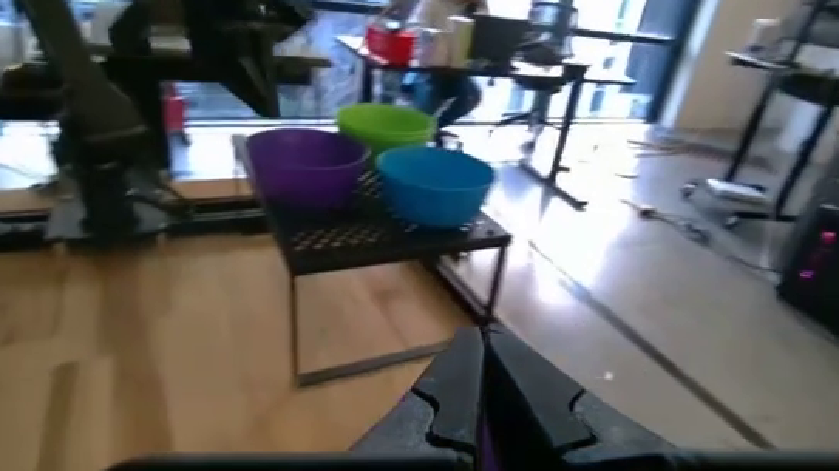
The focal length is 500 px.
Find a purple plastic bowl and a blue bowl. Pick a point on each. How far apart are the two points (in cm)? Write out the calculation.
Purple plastic bowl: at (303, 153), depth ≈ 54.2 cm
Blue bowl: at (448, 172), depth ≈ 53.6 cm
Gap across the image ≈ 15.8 cm
Depth gap = 54.2 − 53.6 = 0.6 cm
Straight-line distance = √(gap across the image² + depth gap²) = √(15.8² + 0.6²) = 15.8 cm
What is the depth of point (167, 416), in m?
0.416
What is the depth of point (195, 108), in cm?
316.6
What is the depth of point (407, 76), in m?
2.732
